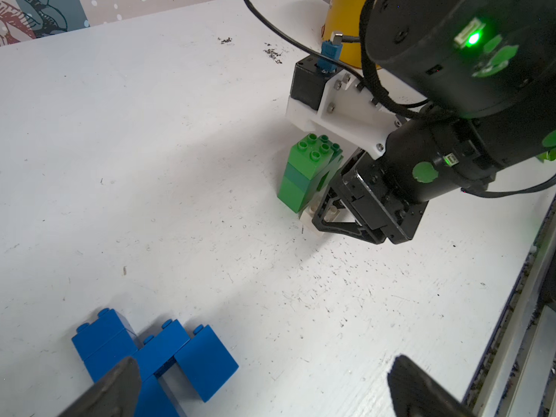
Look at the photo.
If the end effector travels 0.35 m straight along where it's pointed, does it stop short of the white brick at (308, 217)? Yes or no? -> no
Looking down from my wrist, is the white brick at (308, 217) off to my left? Yes or no? -> no
